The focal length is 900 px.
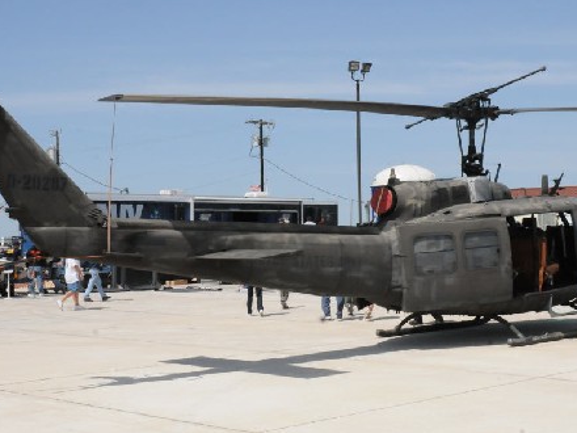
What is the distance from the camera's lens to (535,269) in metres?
14.9

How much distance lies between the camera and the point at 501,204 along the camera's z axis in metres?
14.0

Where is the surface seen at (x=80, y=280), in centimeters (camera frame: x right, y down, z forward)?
(-570, 175, 2481)

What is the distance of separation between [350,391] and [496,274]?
14.7 ft

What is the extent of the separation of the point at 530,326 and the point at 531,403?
7451 millimetres

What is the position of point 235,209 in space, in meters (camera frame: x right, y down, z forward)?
(-2.08, -0.28, 35.35)

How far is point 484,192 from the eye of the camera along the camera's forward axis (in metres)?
14.3

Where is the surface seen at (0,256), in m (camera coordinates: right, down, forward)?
(-12.84, 1.79, 40.40)

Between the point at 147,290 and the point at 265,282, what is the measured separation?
66.5 ft

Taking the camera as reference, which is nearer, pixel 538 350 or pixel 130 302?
pixel 538 350

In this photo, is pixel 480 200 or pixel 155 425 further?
pixel 480 200

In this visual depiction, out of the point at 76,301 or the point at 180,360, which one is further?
the point at 76,301

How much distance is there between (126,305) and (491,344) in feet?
44.5

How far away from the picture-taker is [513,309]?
14.0 meters

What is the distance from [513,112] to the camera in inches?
565

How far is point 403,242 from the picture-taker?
13482 millimetres

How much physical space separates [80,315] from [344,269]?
10.7 meters

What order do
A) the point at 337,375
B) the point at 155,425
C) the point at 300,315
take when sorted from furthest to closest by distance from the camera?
the point at 300,315 → the point at 337,375 → the point at 155,425

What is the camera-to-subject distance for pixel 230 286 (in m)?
34.0

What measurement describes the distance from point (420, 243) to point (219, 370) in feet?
12.0

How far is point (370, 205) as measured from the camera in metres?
14.4

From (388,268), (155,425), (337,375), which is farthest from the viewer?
(388,268)

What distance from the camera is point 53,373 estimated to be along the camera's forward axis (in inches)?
472
